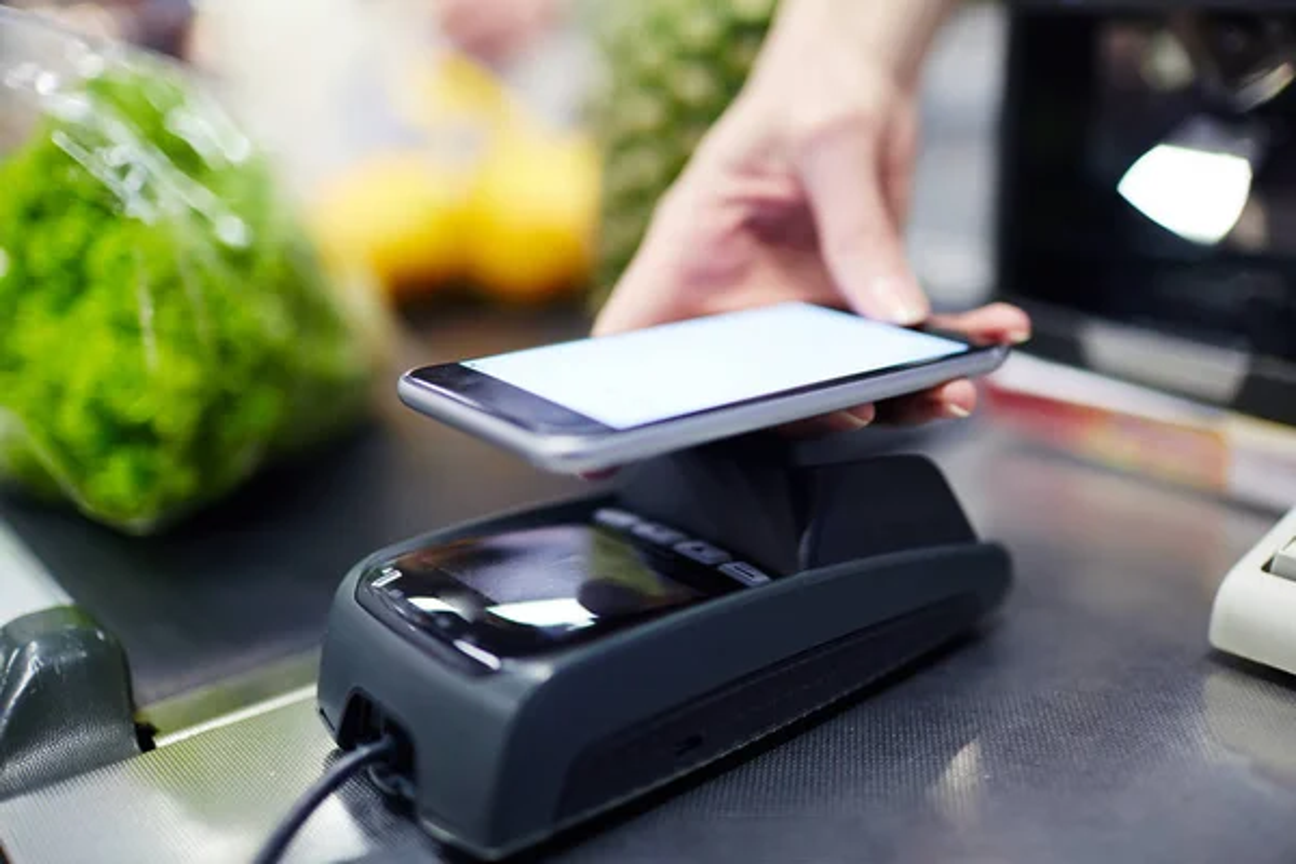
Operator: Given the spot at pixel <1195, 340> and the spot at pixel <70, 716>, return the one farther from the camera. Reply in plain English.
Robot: The spot at pixel <1195, 340> is further.
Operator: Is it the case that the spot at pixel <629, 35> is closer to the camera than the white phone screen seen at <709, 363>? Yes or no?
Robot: no
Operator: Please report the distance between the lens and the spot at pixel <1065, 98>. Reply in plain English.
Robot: I'd say 0.578 metres.
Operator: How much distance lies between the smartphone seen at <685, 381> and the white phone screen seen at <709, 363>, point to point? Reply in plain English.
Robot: Somewhere around 0.016 metres.
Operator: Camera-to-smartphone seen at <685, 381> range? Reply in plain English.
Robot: 0.400 metres or so.
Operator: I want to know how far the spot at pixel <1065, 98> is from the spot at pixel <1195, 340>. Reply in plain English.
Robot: roughly 0.091 metres
